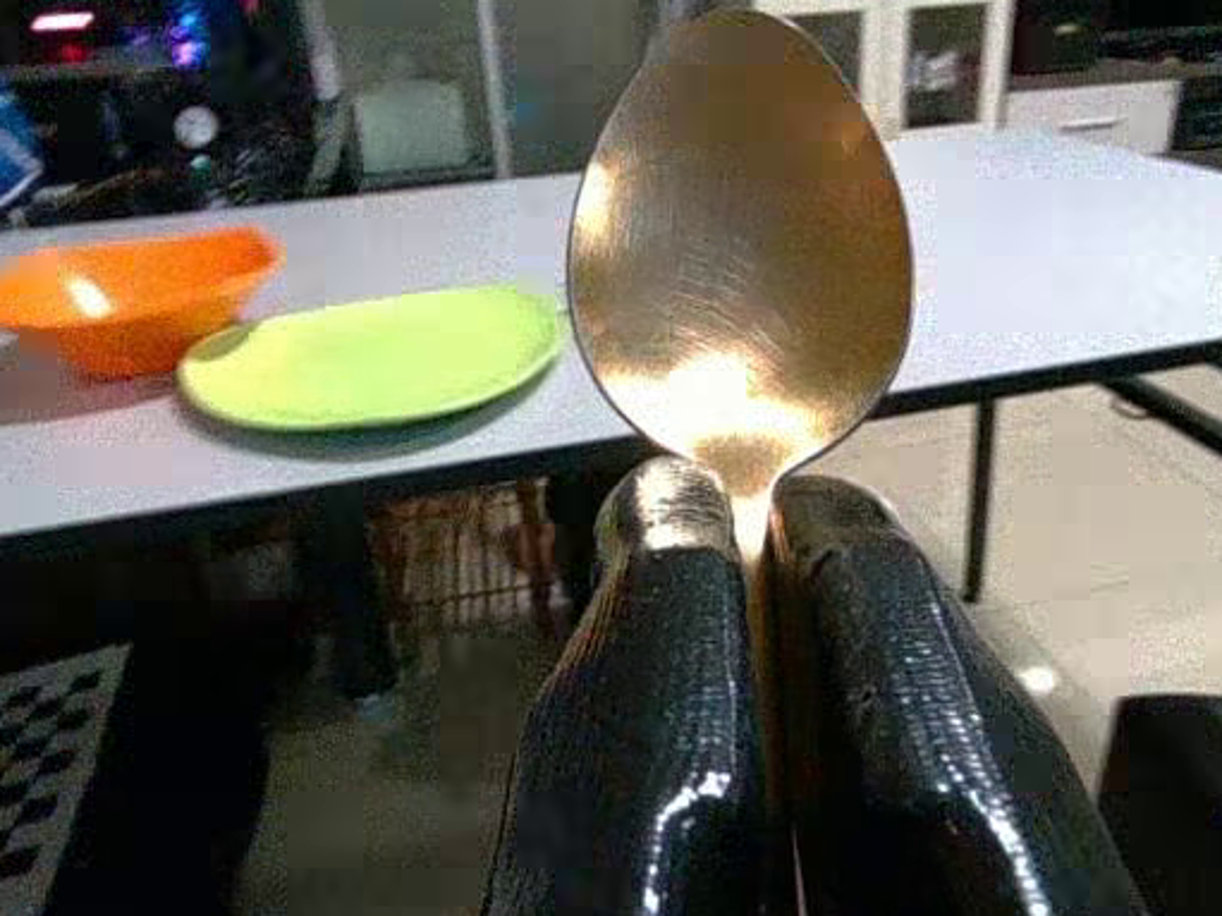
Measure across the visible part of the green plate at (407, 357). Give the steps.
Actual size ≈ 20.0 cm
Endpoints: (186, 392), (557, 335)
Size in pixels = √((557 - 186)² + (392 - 335)²) = 375 px
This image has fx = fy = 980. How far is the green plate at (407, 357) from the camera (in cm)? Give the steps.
Depth = focal length × actual size / size in pixels = 980 × 20.0 / 375 = 52.3 cm
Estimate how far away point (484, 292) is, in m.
0.641
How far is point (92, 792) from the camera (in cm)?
87.2
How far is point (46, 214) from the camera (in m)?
1.085
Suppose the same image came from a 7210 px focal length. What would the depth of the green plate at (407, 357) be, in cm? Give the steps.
Depth = focal length × actual size / size in pixels = 7210 × 20.0 / 375 = 384.5 cm
